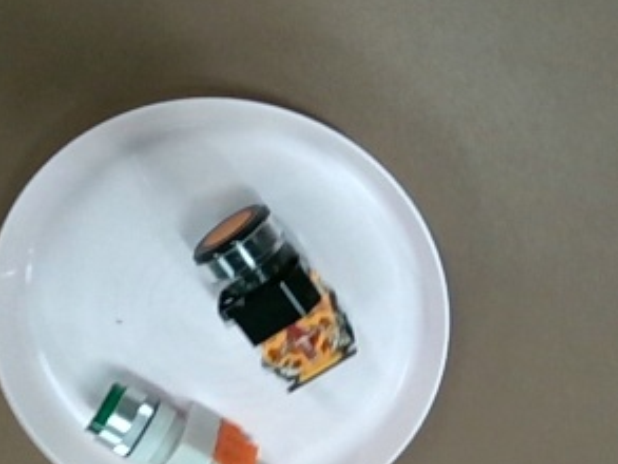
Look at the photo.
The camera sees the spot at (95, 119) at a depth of 32 cm.
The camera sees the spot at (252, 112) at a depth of 30 cm.
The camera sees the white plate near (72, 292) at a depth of 33 cm.
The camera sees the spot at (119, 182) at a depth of 32 cm.
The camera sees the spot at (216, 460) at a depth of 32 cm.
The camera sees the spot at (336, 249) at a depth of 33 cm.
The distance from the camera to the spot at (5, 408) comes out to 35 cm.
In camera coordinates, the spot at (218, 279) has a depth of 30 cm.
